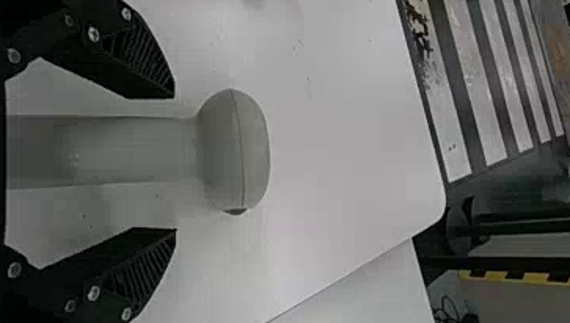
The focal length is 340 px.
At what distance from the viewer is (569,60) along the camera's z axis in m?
5.731

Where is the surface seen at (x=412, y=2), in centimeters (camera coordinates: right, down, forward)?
(86.4, -108.4, 228.9)

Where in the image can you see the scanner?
[236, 146]

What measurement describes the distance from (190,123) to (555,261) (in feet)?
4.146

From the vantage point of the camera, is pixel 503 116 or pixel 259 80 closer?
pixel 259 80

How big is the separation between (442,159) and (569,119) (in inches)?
169.41

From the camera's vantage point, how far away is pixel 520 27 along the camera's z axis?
423.8cm

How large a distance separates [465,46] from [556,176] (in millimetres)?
2419

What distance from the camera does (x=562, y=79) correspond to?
17.150ft

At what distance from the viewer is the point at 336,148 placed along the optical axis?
325 millimetres

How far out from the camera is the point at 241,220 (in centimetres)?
24.4

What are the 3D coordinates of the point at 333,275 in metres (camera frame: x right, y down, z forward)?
(0.042, 0.098, 0.291)

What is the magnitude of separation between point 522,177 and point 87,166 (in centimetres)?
376.0

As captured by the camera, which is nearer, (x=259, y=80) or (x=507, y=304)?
(x=259, y=80)

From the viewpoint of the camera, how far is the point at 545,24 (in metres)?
5.177

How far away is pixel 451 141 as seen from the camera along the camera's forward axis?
2.270m

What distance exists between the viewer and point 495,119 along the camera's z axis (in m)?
2.942

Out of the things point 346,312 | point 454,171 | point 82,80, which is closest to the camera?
point 82,80
